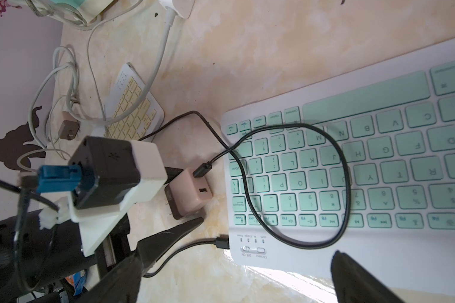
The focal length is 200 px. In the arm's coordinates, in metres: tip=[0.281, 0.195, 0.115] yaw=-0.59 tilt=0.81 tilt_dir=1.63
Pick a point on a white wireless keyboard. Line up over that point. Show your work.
White wireless keyboard: pixel (424, 116)
Where the gripper would land: (295, 230)
Error right in the picture ~ 0.093 m
Error up in the picture ~ 0.082 m
Picture right, in the arm's axes = (cos(yaw), sin(yaw)) = (cos(-0.59), sin(-0.59)) = (0.831, -0.556)
Picture up, in the arm's axes = (-sin(yaw), cos(yaw)) = (0.556, 0.831)
Move = error right * picture right + error up * picture up = 0.093 * (0.831, -0.556) + 0.082 * (0.556, 0.831) = (0.123, 0.016) m
New position = tip + move = (0.281, 0.195) + (0.123, 0.016) = (0.404, 0.211) m
Length of the move = sqrt(0.123**2 + 0.016**2) = 0.124 m
Lined up before moving (within 0.02 m)? 0.124 >= 0.02, so no
